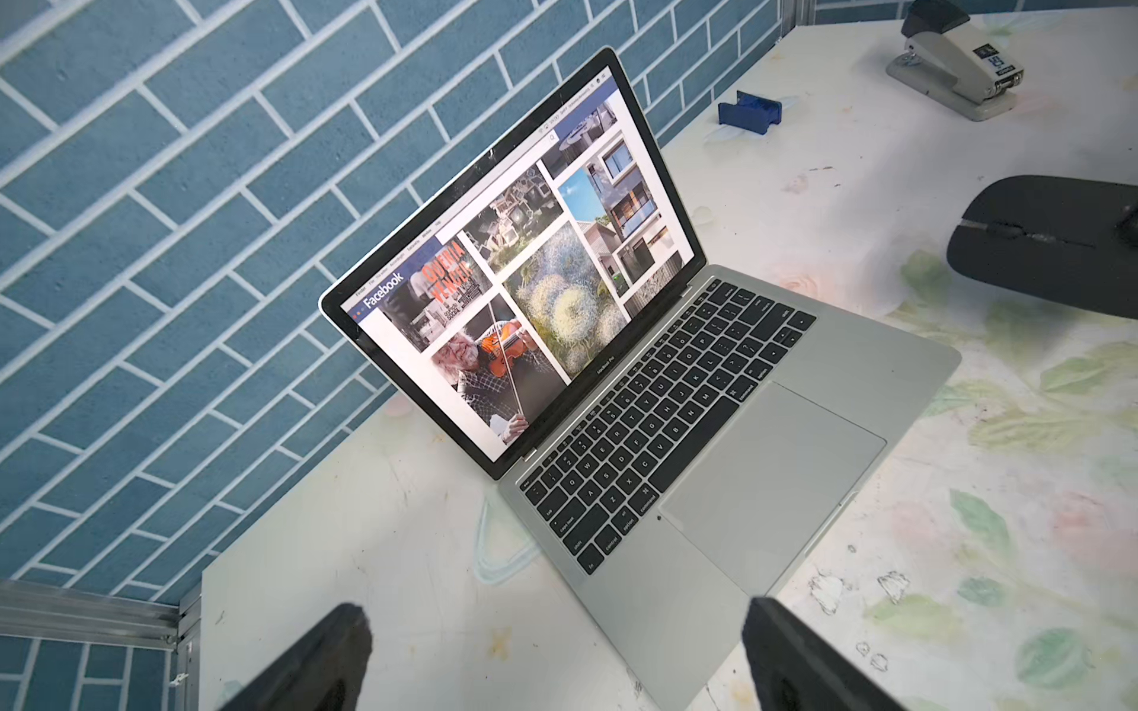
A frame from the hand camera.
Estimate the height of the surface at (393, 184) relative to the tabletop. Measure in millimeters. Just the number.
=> 180
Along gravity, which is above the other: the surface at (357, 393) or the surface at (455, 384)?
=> surface at (455, 384)
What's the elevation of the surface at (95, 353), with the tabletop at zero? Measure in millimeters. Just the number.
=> 225
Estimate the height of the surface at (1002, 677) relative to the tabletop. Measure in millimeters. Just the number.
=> 0
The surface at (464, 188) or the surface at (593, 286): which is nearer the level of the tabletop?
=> surface at (593, 286)
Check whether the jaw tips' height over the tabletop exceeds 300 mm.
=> Nope
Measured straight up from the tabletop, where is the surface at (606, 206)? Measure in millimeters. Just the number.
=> 124
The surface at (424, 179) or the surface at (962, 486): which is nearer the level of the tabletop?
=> surface at (962, 486)
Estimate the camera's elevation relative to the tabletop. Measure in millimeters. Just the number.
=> 318
